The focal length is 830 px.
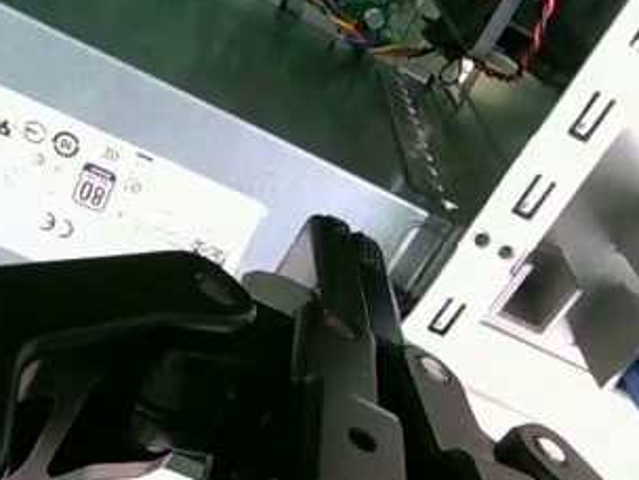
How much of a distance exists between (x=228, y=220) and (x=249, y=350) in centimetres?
10.7

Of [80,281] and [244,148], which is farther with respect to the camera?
[244,148]

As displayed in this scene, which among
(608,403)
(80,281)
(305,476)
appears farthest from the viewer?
(608,403)

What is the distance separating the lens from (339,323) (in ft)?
0.406

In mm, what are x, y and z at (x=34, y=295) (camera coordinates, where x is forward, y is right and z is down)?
(95, -33, 6)

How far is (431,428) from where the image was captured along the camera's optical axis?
4.16 inches

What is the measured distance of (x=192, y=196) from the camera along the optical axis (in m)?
0.215

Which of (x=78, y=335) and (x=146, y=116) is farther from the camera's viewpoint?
(x=146, y=116)

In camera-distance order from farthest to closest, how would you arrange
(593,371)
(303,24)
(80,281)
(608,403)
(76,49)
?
(608,403) → (593,371) → (303,24) → (76,49) → (80,281)

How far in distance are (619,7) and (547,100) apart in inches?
1.05

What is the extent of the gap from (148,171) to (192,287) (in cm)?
10.5

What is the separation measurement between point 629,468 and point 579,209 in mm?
170

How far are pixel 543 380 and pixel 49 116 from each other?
0.313 metres

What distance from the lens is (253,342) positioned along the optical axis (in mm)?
116

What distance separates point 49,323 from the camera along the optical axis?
0.299 feet

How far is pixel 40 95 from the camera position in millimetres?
203

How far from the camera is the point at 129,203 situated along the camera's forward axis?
21.6 centimetres

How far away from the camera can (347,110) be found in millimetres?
264

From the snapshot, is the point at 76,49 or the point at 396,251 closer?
the point at 76,49

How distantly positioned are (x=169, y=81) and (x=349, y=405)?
128mm

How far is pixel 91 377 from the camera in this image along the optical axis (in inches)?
3.92

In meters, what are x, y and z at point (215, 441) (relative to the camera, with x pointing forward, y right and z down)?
(0.111, -0.014, 0.027)

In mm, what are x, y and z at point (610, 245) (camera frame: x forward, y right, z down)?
(396, 135, 3)
